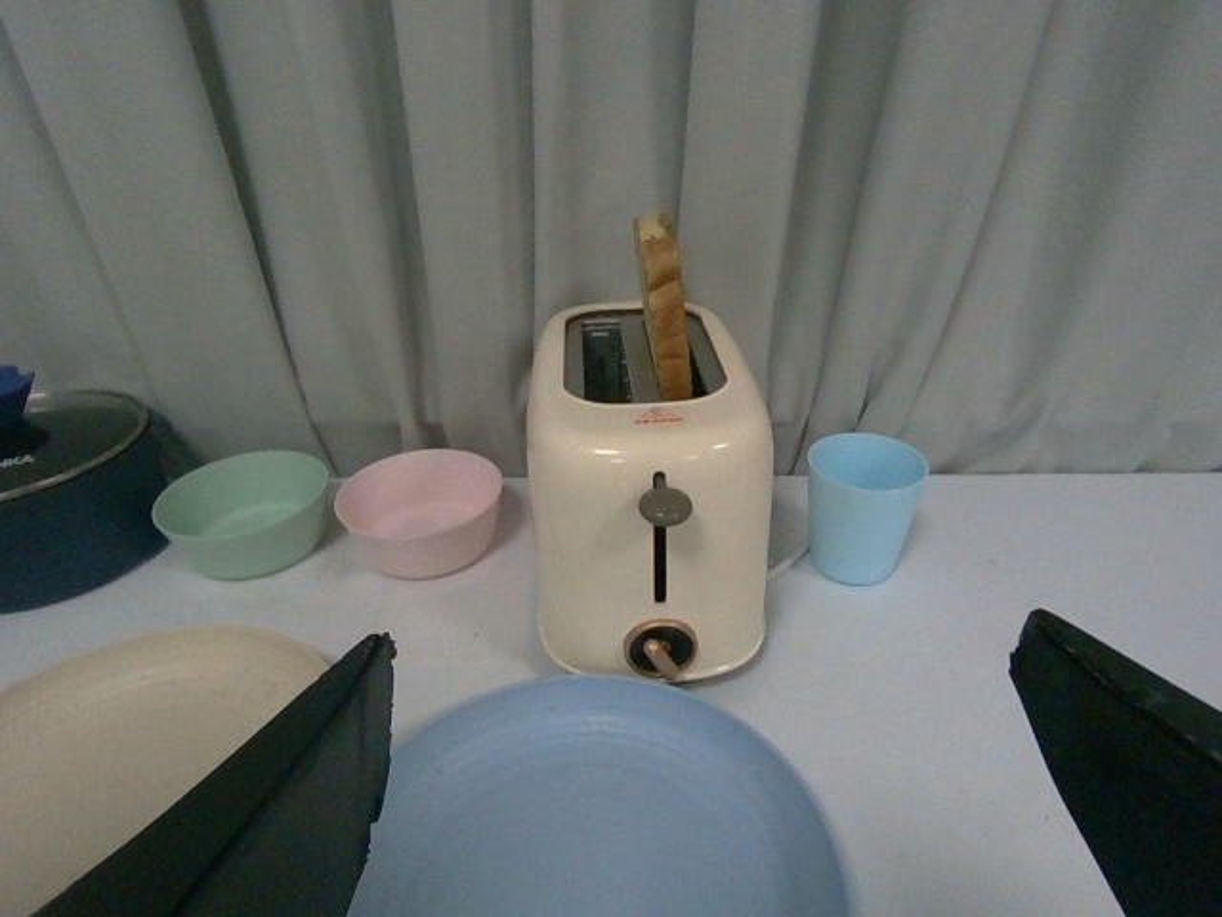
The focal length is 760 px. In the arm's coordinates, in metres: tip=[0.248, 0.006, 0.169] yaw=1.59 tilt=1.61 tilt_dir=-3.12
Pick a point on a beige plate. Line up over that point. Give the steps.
Beige plate: pixel (136, 736)
Where the gripper would land: below the picture
Gap right in the picture ≈ -0.270 m
Gap up in the picture ≈ 0.209 m
Picture right, in the arm's axes = (cos(yaw), sin(yaw)) = (cos(1.59), sin(1.59)) = (-0.019, 1.000)
Picture up, in the arm's axes = (-sin(yaw), cos(yaw)) = (-1.000, -0.019)
Move = gap right × picture right + gap up × picture up = -0.270 × (-0.019, 1.000) + 0.209 × (-1.000, -0.019) = (-0.204, -0.274) m
Target = tip + move = (0.248, 0.006) + (-0.204, -0.274) = (0.044, -0.268) m
Distance to move = √((-0.204)² + (-0.274)²) = 0.342 m
Lined up before the move (within 0.02 m)? 0.342 ≥ 0.02, so no
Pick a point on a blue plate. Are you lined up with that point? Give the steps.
Blue plate: pixel (594, 812)
Where the gripper would land: below the picture
Gap right in the picture ≈ -0.024 m
Gap up in the picture ≈ 0.163 m
Picture right, in the arm's axes = (cos(yaw), sin(yaw)) = (cos(1.59), sin(1.59)) = (-0.019, 1.000)
Picture up, in the arm's axes = (-sin(yaw), cos(yaw)) = (-1.000, -0.019)
Move = gap right × picture right + gap up × picture up = -0.024 × (-0.019, 1.000) + 0.163 × (-1.000, -0.019) = (-0.163, -0.027) m
Target = tip + move = (0.248, 0.006) + (-0.163, -0.027) = (0.085, -0.021) m
Distance to move = √((-0.163)² + (-0.027)²) = 0.165 m
Lined up (within 0.02 m)? 0.165 ≥ 0.02, so no
